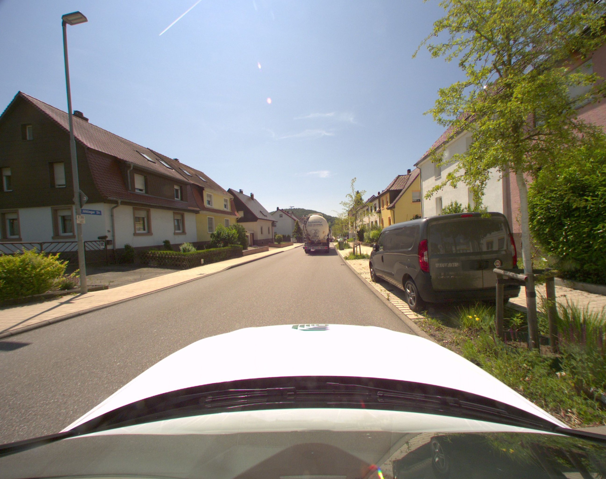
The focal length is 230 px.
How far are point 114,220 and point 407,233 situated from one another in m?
15.6

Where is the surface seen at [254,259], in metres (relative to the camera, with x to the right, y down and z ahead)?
(-3.91, 1.60, 16.85)

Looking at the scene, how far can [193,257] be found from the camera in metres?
13.0

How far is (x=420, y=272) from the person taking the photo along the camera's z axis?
4.12 meters

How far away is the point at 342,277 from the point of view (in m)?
8.76

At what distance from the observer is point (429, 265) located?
4.05 m

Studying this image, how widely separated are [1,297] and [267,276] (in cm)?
712

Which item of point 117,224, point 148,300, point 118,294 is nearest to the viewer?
point 148,300

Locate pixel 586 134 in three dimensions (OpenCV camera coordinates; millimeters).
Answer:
(3066, -1125, 2491)

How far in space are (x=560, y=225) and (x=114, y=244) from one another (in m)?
18.3

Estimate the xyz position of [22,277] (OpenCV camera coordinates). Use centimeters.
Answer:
(-742, 101, 592)

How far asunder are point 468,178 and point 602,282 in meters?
4.46

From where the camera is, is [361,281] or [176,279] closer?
[361,281]

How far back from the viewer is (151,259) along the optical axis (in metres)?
12.7

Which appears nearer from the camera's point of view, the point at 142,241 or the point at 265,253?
the point at 142,241

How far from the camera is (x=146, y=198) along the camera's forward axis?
15.2m

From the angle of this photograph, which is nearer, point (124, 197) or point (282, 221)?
point (124, 197)

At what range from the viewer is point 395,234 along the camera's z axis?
531 centimetres

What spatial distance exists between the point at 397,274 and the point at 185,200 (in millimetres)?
19161

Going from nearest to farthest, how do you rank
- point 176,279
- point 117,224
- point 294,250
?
point 176,279
point 117,224
point 294,250

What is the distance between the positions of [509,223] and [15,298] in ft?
37.2

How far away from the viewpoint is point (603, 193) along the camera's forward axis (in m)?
4.41

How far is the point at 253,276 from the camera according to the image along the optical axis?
985cm
